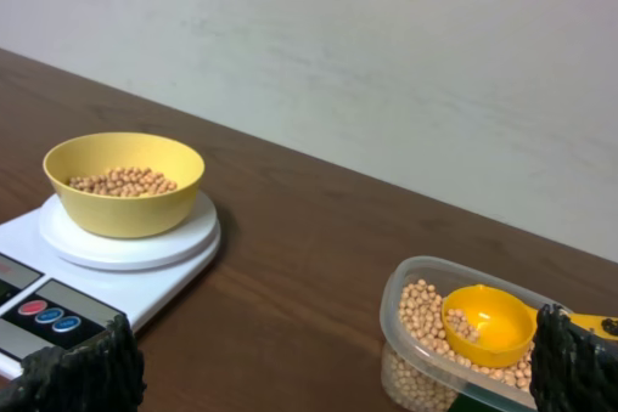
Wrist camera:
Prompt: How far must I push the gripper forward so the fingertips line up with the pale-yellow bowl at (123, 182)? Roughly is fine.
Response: approx. 0.26 metres

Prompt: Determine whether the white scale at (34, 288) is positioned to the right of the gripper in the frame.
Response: no

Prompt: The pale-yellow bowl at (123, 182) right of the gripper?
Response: no

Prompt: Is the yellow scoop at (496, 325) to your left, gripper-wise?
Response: no

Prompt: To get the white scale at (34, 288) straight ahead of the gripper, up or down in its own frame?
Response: down

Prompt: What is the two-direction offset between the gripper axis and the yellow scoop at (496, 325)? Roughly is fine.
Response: 0.13 metres to the right / 0.14 metres down

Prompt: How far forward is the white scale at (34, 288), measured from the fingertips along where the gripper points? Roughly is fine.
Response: approx. 0.15 metres

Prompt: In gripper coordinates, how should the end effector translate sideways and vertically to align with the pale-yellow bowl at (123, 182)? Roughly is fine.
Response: 0.19 metres to the left / 0.05 metres down

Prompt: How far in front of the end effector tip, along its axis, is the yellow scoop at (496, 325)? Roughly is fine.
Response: approx. 0.18 metres

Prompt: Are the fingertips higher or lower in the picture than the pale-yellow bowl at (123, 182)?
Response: lower

